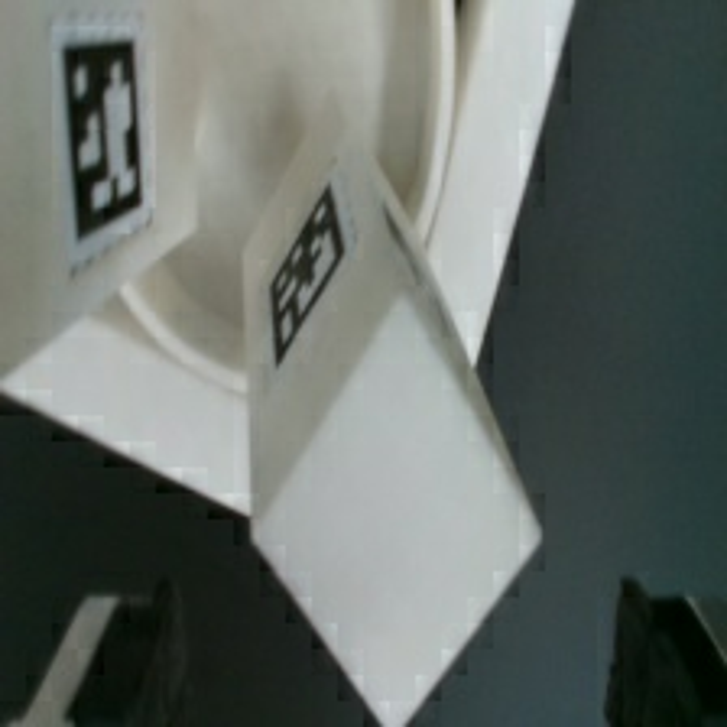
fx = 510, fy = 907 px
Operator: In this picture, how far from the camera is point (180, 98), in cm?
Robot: approx. 12.4cm
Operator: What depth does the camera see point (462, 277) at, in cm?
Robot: approx. 14.1cm
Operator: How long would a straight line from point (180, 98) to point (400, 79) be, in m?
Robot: approx. 0.060m
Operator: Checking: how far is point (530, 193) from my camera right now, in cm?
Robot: approx. 16.8cm
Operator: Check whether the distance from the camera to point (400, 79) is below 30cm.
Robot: yes
